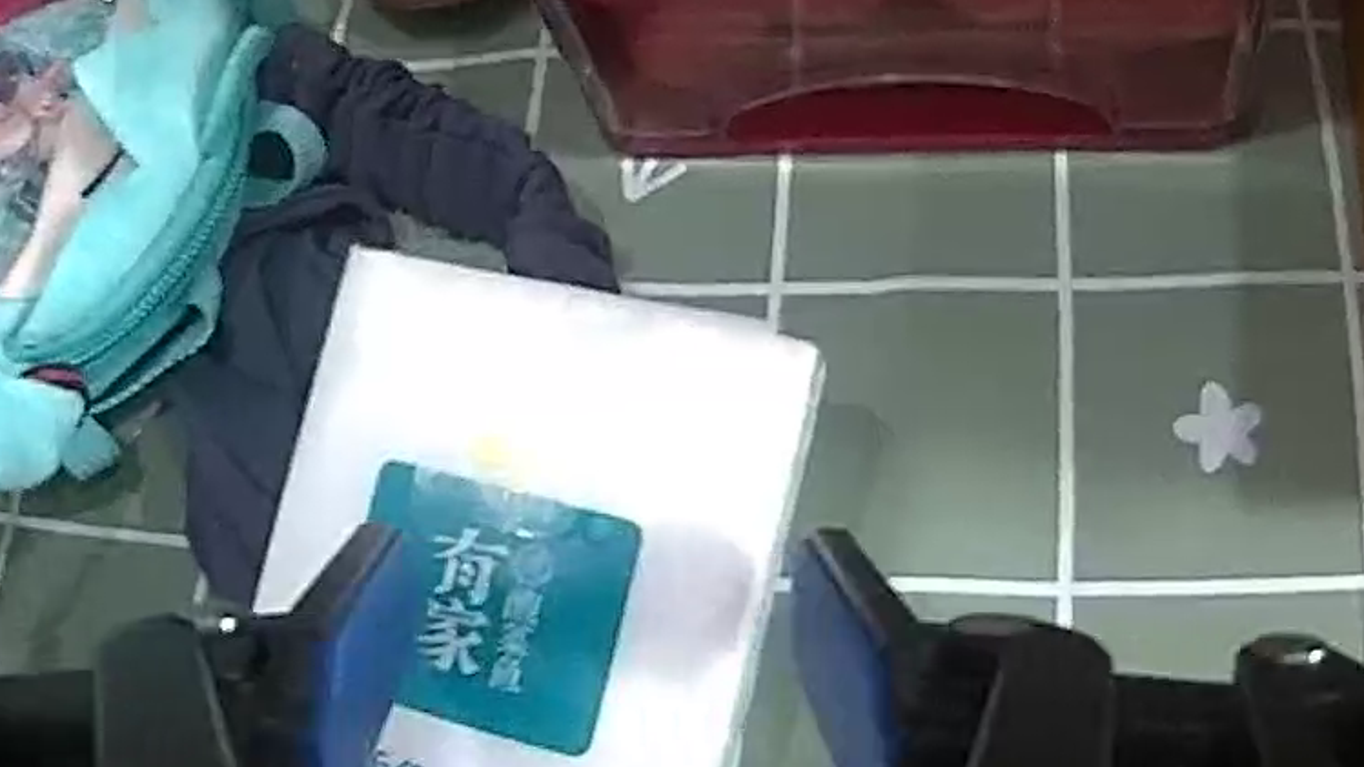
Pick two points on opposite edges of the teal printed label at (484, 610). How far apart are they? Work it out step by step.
Physical size ≈ 3.0 cm
Edges: (456, 725), (515, 492)
Size in pixels = √((515 - 456)² + (725 - 492)²) = 240 px
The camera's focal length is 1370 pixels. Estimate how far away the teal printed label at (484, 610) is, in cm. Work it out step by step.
Depth = focal length · physical size / size in pixels = 1370 · 3.0 / 240 = 17.1 cm
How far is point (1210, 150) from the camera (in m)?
0.204
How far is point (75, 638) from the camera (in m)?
0.218
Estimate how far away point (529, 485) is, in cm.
16.8
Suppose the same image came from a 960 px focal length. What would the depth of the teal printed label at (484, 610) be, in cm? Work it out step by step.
Depth = focal length · physical size / size in pixels = 960 · 3.0 / 240 = 12.0 cm
